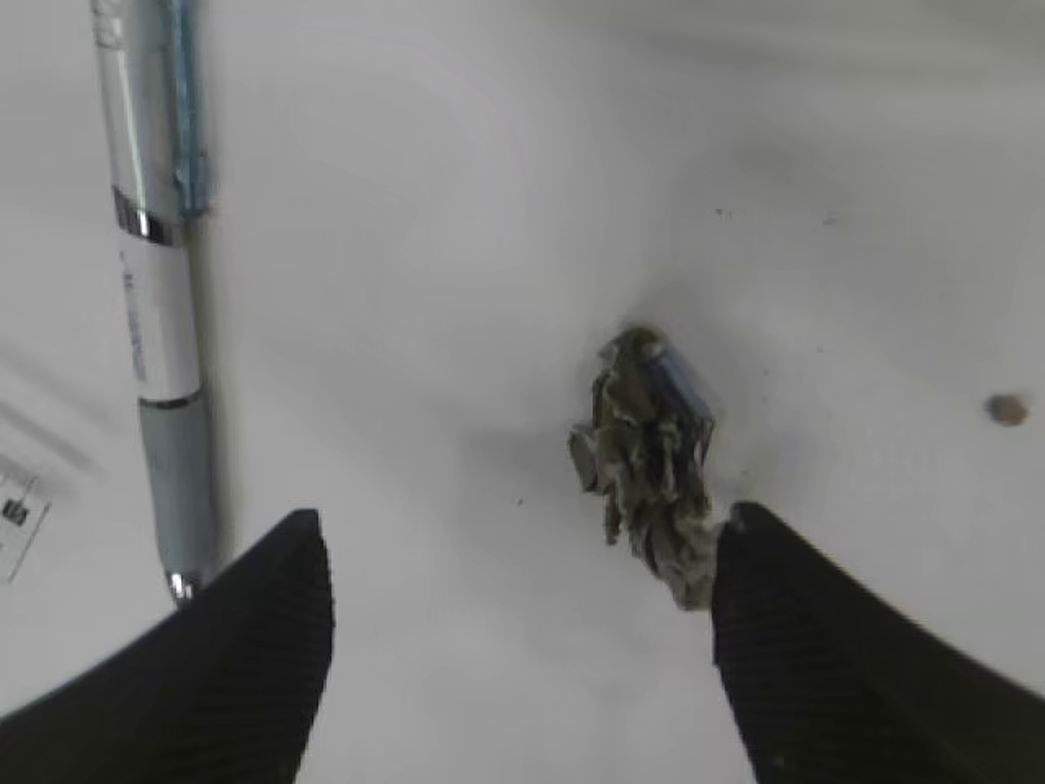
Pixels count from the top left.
- How long is the scrap at <650, 458> physically?
Options: 3.7 inches | 1.7 inches
- 1.7 inches
- Find the distance between the scrap at <650, 458> and the camera.
Options: 8.4 inches | 5.6 inches | 19.0 inches | 12.7 inches
- 5.6 inches
- Confirm or deny: the scrap at <650, 458> is wider than 2 inches.
Options: Yes | No
- No
